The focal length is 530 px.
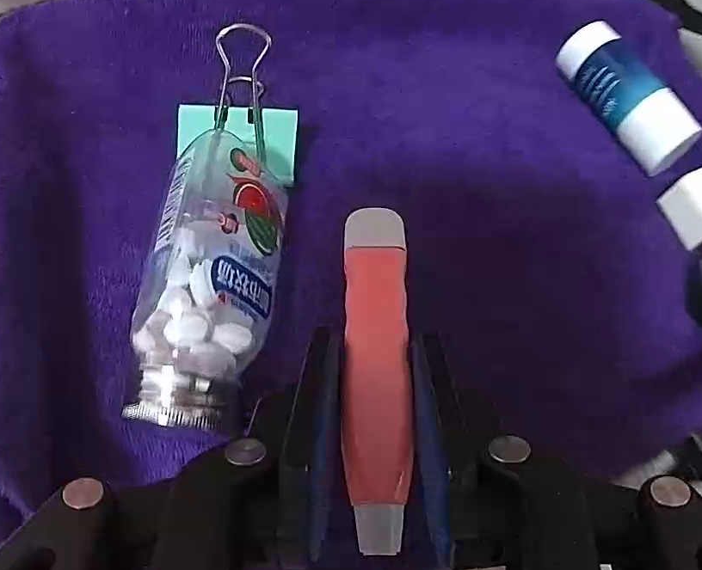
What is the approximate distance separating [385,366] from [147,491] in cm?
6.0

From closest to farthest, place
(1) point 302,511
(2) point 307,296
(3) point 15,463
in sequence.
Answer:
1. (1) point 302,511
2. (3) point 15,463
3. (2) point 307,296

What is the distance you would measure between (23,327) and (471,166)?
16.8 centimetres

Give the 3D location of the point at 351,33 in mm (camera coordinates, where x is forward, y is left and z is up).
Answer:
(206, 0, 107)

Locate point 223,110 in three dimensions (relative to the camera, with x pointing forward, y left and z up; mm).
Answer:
(164, 43, 57)

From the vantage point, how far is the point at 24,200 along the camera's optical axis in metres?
0.141

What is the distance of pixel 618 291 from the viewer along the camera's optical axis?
18.9 centimetres

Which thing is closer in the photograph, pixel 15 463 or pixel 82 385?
pixel 15 463

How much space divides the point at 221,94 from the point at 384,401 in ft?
0.451

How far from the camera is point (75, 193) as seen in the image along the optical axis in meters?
0.161

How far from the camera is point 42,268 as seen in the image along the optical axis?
14.1 cm

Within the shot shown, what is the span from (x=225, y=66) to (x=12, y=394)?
14.3cm

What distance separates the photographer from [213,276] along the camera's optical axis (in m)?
0.127

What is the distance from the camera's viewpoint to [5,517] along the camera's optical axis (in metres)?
0.092

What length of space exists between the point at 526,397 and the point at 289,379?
0.252ft

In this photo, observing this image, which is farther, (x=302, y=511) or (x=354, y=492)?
(x=354, y=492)

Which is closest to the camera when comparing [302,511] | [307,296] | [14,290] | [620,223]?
[302,511]

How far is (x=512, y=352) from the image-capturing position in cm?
17.1

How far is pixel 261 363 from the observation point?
154 millimetres

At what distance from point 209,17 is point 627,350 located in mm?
206

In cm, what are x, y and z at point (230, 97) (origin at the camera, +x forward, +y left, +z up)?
(19.4, 4.8, 7.2)

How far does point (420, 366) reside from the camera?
0.357 feet

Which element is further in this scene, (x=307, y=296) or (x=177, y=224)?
(x=307, y=296)
